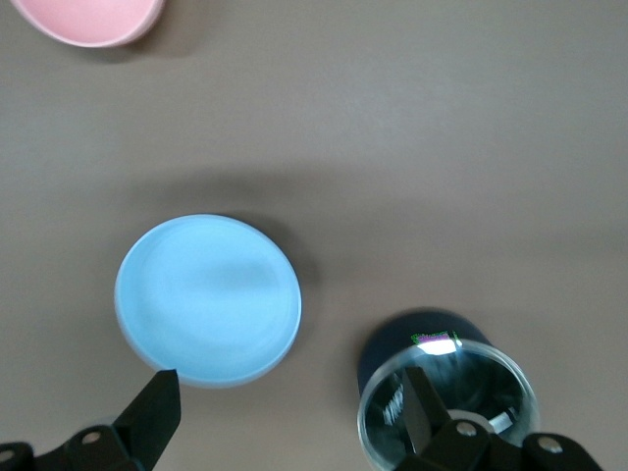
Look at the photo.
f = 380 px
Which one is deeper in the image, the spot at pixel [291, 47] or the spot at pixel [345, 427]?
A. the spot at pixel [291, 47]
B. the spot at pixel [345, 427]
B. the spot at pixel [345, 427]
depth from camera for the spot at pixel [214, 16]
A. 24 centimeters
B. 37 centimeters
B. 37 centimeters
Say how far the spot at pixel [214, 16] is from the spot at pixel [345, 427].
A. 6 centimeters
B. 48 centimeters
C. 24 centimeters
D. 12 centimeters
B. 48 centimeters
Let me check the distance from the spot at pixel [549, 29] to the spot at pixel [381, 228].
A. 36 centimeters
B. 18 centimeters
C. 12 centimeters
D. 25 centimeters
D. 25 centimeters
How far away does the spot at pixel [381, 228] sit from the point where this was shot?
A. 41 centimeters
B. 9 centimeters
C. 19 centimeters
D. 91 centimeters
A. 41 centimeters
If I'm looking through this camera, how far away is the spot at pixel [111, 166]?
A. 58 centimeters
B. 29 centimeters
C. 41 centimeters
C. 41 centimeters
